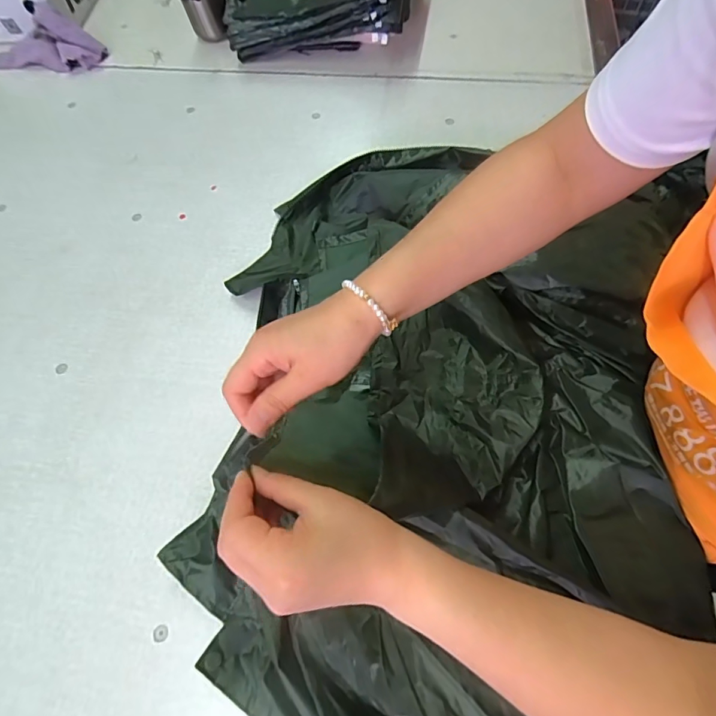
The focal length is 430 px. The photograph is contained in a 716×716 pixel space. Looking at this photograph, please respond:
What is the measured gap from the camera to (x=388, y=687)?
0.331m

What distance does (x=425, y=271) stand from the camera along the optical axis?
0.293 metres

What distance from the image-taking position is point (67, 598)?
0.455 metres

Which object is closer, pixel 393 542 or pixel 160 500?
pixel 393 542

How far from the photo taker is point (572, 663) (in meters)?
0.232

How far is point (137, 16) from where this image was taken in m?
0.877

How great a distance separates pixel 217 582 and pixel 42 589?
187 mm

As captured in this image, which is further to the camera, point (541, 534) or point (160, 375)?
point (160, 375)

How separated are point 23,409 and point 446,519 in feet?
1.681

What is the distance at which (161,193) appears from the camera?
664mm

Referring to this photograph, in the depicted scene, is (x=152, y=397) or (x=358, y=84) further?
(x=358, y=84)

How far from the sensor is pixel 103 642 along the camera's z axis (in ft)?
1.423

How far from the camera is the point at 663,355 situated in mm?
235

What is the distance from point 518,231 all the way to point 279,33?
66.4 cm

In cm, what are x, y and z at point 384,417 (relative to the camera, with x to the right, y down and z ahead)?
(3.2, 6.4, 46.5)

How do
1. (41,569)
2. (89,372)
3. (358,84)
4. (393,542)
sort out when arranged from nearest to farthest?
(393,542) < (41,569) < (89,372) < (358,84)

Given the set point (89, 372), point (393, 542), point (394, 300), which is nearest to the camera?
point (393, 542)

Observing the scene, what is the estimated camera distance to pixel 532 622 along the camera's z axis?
0.796ft

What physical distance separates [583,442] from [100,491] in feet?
1.705

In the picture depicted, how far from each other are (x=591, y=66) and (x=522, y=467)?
2.341ft

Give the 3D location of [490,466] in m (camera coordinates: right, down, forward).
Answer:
(0.133, 0.107, 0.416)

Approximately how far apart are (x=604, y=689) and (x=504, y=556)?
12.3 centimetres

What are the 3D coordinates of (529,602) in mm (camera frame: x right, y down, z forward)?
(106, 148, 257)
